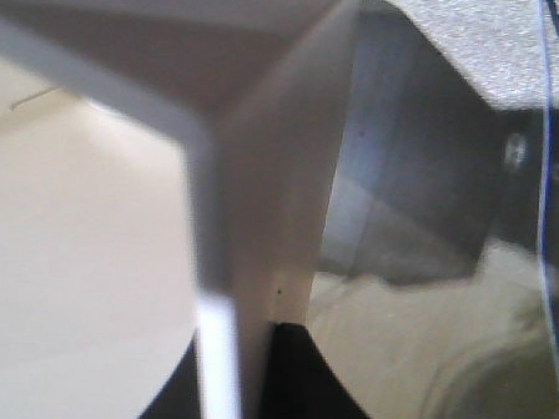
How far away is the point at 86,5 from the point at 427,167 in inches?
22.89

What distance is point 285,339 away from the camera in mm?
116

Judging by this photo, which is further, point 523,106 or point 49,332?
point 523,106

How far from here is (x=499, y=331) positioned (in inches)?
25.76

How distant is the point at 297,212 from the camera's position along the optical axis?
0.487ft

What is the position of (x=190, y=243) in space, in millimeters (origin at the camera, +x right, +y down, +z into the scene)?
(-34, 13, 232)

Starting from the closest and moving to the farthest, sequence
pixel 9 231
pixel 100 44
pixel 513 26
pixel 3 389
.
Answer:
pixel 100 44, pixel 3 389, pixel 9 231, pixel 513 26

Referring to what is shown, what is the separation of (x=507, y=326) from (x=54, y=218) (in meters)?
0.481

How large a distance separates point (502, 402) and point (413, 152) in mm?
273

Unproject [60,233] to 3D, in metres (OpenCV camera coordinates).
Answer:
(-0.124, 0.014, 0.345)

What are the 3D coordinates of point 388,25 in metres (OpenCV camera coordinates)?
(0.111, -0.188, 0.642)

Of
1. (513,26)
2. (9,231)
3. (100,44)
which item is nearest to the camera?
(100,44)

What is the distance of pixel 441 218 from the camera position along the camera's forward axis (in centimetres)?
65.8

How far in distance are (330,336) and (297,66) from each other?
610mm

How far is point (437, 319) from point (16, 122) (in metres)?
0.461

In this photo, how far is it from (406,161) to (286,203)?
1.810 ft

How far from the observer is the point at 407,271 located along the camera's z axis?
0.673 m

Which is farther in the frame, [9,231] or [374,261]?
[374,261]

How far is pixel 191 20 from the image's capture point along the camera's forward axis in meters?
0.093

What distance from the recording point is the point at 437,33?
2.076ft

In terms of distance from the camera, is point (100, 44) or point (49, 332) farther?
point (49, 332)

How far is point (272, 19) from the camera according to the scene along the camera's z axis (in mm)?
126

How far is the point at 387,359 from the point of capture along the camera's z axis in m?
0.685
